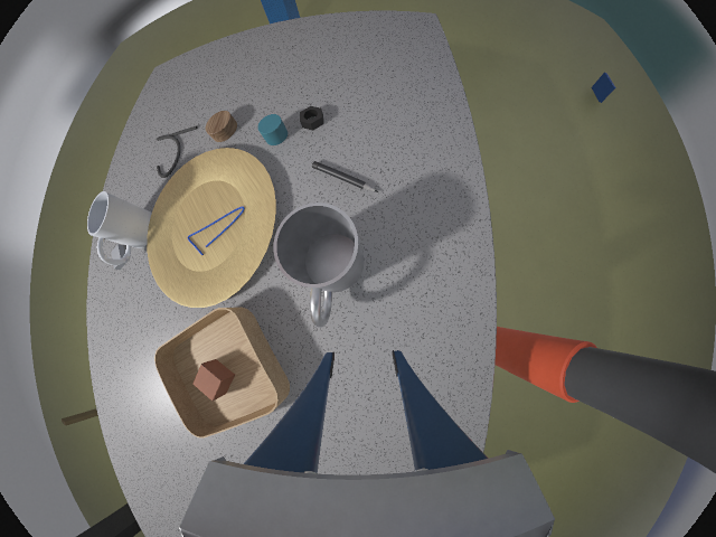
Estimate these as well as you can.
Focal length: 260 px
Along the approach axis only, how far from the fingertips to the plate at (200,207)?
Around 20.4 cm
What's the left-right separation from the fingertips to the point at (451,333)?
Right by 10.8 cm
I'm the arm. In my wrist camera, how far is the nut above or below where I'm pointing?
Up by 22.5 cm
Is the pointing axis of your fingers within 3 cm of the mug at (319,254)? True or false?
False
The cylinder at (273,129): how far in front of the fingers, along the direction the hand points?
Around 20.8 cm
